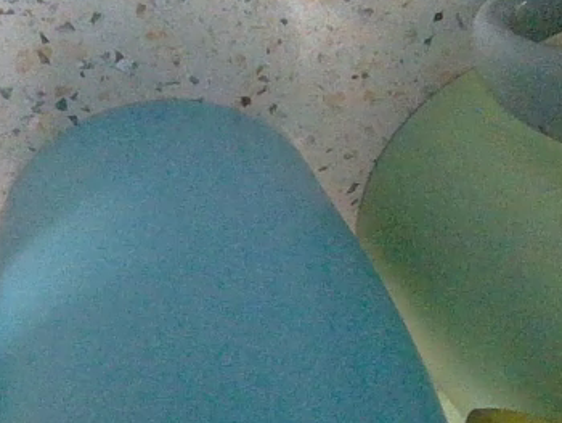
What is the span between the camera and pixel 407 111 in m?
0.151

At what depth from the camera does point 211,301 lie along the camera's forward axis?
7.8cm

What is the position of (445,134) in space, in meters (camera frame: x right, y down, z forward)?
(0.035, -0.017, 0.141)

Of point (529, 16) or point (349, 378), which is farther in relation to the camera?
point (529, 16)

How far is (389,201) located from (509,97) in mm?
48

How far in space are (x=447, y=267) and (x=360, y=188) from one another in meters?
0.036

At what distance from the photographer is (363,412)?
0.242 feet

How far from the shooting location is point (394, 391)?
7.9 cm

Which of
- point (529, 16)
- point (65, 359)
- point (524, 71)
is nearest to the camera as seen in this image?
point (65, 359)

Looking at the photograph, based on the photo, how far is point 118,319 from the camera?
75 mm

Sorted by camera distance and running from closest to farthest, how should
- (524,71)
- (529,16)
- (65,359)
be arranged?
1. (65,359)
2. (524,71)
3. (529,16)

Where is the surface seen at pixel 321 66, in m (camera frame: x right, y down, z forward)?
(0.009, -0.032, 0.140)

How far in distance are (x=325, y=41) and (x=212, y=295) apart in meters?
0.077

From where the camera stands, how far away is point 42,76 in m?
0.125

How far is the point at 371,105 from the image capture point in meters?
0.147

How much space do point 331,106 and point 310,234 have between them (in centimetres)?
5.6

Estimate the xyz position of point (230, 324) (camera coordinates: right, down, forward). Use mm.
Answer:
(-6, 14, 76)

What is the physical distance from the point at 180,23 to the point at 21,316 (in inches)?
2.86

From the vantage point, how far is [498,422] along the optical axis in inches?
3.46

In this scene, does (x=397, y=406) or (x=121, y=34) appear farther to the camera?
(x=121, y=34)

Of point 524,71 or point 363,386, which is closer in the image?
point 363,386

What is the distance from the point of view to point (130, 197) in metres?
0.095
